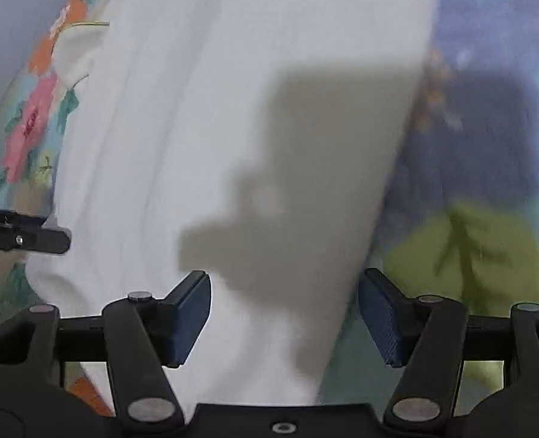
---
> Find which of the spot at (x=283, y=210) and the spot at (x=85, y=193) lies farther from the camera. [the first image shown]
The spot at (x=85, y=193) is more distant.
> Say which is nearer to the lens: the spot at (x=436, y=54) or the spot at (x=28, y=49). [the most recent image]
The closer one is the spot at (x=436, y=54).
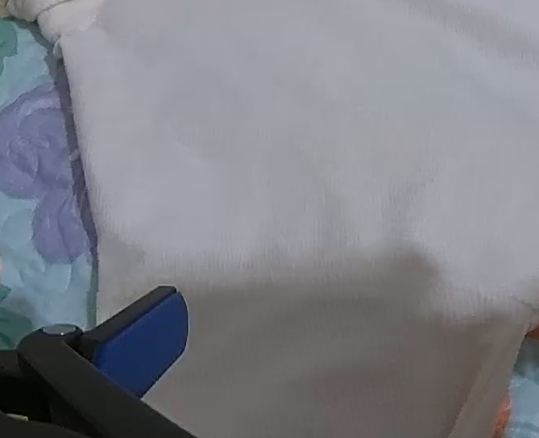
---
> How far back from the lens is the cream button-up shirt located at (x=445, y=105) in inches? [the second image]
13.0 in or so.
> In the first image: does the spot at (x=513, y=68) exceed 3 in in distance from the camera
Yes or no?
Yes.
